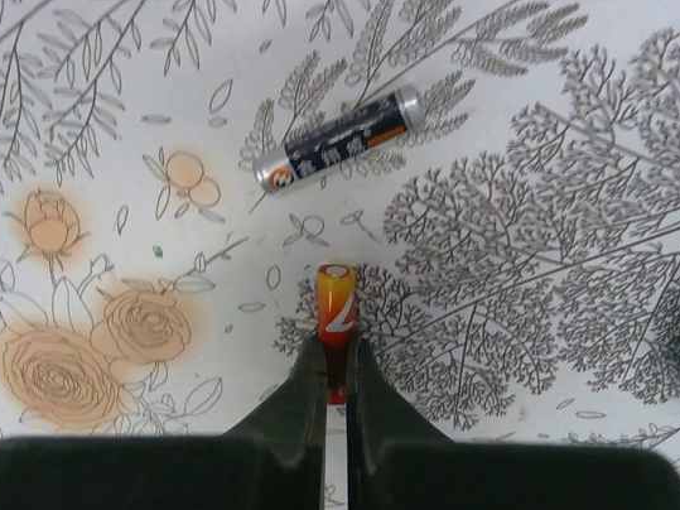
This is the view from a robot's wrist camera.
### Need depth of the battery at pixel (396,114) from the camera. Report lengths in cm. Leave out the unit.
11.1

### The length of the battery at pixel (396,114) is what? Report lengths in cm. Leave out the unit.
4.2

